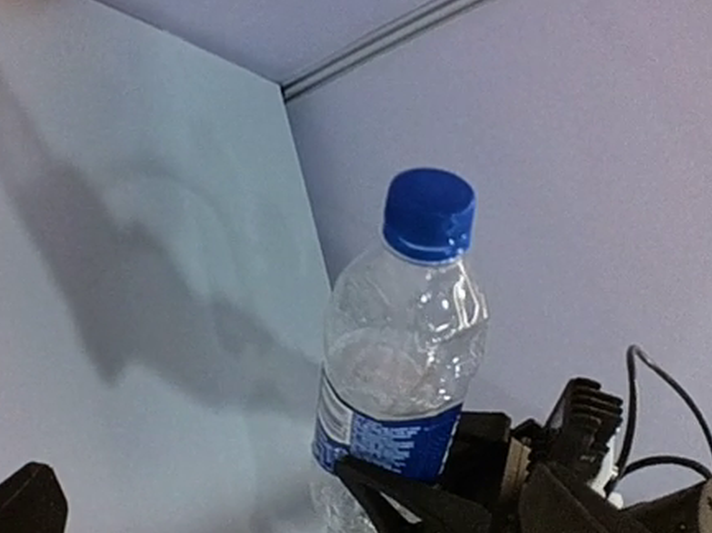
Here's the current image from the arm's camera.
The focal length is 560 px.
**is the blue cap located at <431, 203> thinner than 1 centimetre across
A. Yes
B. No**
B

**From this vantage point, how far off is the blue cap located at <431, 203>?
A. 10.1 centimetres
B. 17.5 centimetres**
B

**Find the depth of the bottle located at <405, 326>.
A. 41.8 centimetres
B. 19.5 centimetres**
B

